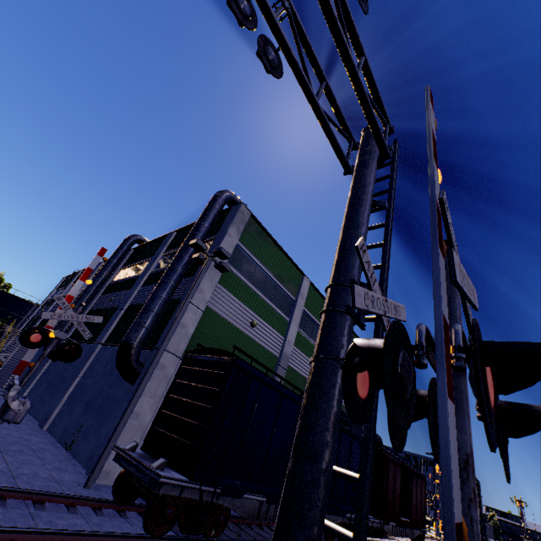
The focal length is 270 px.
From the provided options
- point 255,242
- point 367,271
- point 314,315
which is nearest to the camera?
point 367,271

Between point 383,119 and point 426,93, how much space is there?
1747 mm

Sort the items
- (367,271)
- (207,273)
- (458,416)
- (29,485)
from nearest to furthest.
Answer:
1. (458,416)
2. (367,271)
3. (29,485)
4. (207,273)

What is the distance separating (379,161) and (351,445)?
14.3 meters

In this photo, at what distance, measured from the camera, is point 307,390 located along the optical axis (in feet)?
10.1

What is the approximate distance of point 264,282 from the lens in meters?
18.5

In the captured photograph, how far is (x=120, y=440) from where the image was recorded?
34.0ft

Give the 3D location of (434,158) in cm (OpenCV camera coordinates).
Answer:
(191, -130, 314)

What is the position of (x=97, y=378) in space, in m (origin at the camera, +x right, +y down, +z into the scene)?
(-9.50, 5.92, 14.87)

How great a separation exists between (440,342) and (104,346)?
19520mm

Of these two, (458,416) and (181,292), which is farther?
(181,292)

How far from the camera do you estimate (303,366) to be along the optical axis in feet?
67.2

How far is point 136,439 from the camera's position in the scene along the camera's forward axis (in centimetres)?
1080

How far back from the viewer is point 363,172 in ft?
16.6

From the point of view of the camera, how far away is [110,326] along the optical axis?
58.6ft

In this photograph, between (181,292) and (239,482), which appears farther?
(181,292)

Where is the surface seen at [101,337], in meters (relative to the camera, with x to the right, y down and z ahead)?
(-11.06, 4.39, 17.66)

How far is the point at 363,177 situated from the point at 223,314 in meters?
12.0

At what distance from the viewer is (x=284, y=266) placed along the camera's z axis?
2036 cm

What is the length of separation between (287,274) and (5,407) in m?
15.9

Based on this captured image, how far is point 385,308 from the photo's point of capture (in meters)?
3.38

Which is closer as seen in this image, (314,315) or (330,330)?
(330,330)

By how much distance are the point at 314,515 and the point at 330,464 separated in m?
0.43
